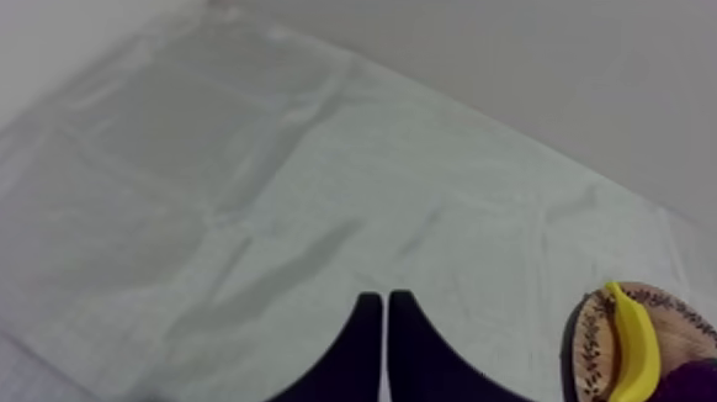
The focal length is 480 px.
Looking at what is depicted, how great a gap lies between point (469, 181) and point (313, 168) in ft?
0.596

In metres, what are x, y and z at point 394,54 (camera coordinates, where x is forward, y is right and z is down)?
(0.652, 0.051, -0.207)

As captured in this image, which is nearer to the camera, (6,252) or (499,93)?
(6,252)

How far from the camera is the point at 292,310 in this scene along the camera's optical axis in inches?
13.34

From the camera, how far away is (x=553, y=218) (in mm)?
530

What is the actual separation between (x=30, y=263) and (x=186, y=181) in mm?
160

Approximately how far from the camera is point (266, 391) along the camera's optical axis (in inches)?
11.15

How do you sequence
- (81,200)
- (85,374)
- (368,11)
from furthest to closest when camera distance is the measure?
1. (368,11)
2. (81,200)
3. (85,374)

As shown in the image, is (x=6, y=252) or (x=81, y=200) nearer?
(x=6, y=252)

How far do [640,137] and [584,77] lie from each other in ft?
0.432

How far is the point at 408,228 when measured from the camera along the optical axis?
441 millimetres

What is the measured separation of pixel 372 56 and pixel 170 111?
1.017ft

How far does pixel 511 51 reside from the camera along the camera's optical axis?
0.609 m

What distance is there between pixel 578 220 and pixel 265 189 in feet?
1.243

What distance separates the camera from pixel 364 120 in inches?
21.72

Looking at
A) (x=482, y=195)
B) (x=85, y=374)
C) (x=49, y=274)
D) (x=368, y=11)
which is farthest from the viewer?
(x=368, y=11)

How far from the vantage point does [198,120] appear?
0.473 meters

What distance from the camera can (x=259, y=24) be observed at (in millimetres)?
653

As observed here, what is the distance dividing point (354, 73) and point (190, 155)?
27.5 centimetres

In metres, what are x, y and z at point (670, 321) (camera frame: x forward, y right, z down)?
(0.440, 0.350, 0.138)

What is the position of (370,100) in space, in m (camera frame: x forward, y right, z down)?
(0.587, 0.014, -0.125)

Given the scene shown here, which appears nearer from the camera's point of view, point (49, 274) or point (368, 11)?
point (49, 274)

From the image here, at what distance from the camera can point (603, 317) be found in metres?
0.412
